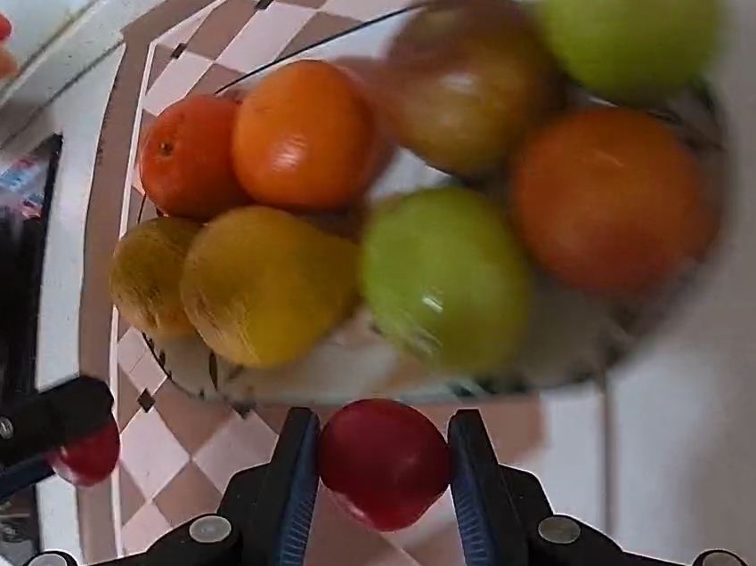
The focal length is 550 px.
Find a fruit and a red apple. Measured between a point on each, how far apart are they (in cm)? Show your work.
Fruit: pixel (630, 11), depth ~ 11.5 cm
Red apple: pixel (383, 456), depth ~ 11.1 cm
Gap across the image ~ 12.1 cm
Depth gap = 11.5 - 11.1 = 0.4 cm
Straight-line distance = sqrt(gap across the image**2 + depth gap**2) = sqrt(12.1**2 + 0.4**2) = 12.1 cm
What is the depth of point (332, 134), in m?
0.199
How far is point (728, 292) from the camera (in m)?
0.161
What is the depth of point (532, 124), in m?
0.157
